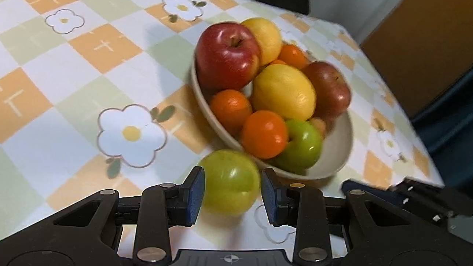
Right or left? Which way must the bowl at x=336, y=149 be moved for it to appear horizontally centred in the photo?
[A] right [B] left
B
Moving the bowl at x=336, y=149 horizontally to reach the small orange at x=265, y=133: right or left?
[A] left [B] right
A
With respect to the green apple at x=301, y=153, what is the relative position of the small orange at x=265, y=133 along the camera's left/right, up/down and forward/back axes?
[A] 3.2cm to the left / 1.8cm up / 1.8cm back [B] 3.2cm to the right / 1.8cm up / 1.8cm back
A
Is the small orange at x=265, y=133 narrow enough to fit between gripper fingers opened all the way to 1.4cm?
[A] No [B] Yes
A
